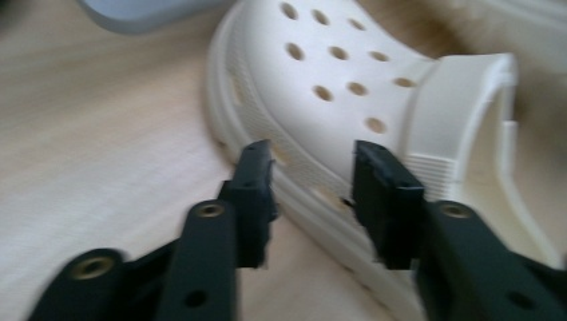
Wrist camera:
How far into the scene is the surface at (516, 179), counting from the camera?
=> 0.262 m
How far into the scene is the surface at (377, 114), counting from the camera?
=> 0.128 m
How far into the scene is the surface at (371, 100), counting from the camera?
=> 0.132 m
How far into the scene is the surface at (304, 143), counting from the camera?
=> 0.135 m
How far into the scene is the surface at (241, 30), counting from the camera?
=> 0.145 m
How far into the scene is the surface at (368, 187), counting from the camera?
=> 0.091 m
